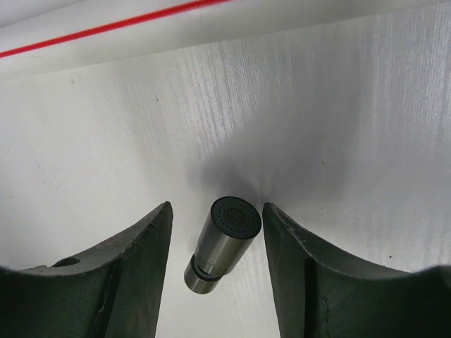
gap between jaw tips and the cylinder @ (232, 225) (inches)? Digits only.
0.7
